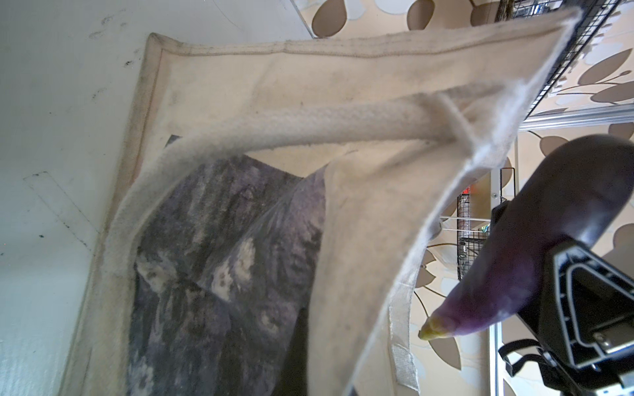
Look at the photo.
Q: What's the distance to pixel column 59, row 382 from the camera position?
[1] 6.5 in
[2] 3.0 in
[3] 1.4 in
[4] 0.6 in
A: 1
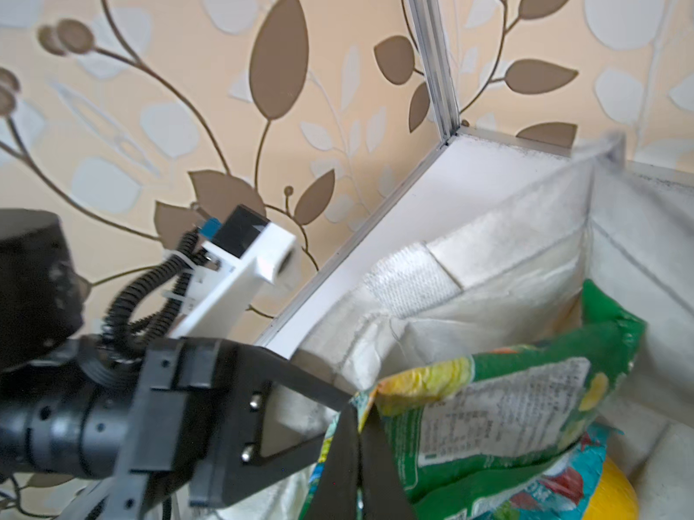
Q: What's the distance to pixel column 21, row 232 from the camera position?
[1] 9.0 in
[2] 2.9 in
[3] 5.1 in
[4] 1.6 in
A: 3
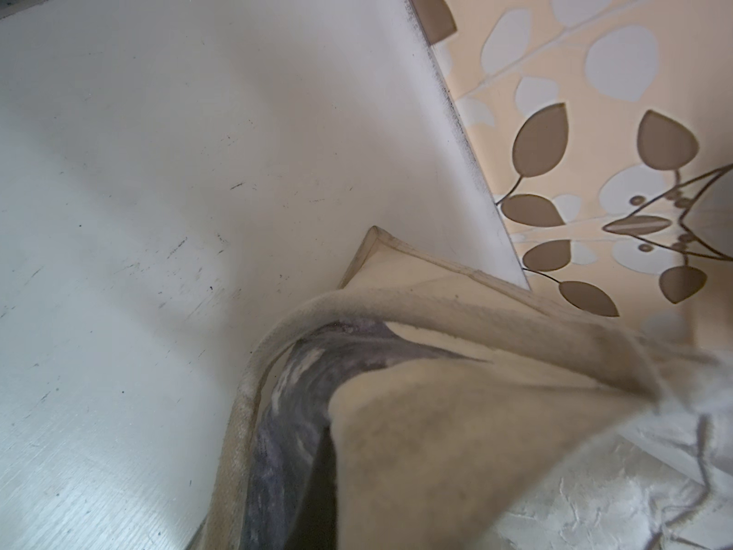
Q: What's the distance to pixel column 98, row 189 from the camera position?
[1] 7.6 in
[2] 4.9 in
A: 1
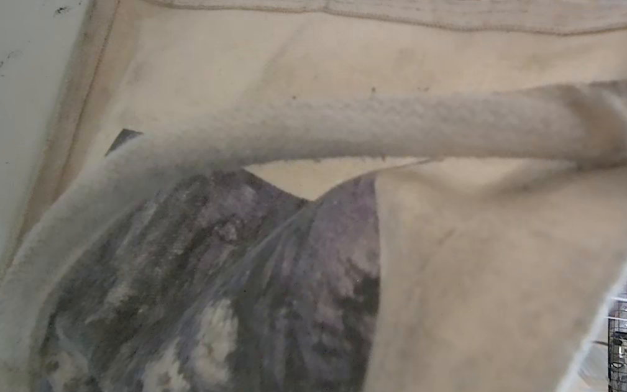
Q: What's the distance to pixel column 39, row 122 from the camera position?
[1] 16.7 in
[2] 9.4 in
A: 2
